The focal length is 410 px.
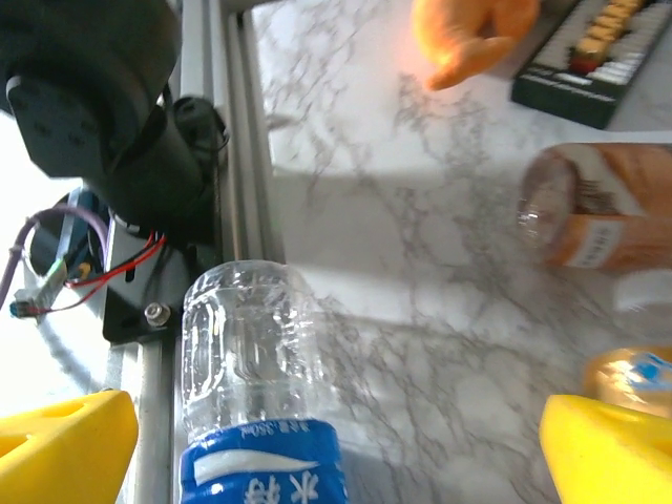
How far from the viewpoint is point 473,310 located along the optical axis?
0.22m

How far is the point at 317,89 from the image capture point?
329 millimetres

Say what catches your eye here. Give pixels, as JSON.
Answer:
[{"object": "clear blue-labelled bottle", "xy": [252, 362]}]

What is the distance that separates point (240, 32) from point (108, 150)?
29.3 cm

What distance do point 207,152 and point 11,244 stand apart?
15.8 centimetres

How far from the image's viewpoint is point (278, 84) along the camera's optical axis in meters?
0.34

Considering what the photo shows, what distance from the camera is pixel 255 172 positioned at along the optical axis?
294 millimetres

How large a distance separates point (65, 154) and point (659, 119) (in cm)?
34.2

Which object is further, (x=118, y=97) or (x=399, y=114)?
(x=399, y=114)

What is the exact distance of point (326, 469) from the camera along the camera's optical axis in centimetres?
14.9

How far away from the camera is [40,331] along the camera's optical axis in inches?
9.89

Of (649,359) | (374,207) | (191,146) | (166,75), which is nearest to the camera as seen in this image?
(649,359)

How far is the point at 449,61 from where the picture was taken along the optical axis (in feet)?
0.90

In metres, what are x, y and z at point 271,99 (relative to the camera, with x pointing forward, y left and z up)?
(0.332, 0.052, 0.126)

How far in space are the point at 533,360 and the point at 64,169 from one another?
0.794 ft

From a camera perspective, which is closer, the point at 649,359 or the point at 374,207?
the point at 649,359

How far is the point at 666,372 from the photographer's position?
0.14m

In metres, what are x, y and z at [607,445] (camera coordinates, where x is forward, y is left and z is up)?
(0.073, -0.048, -0.034)
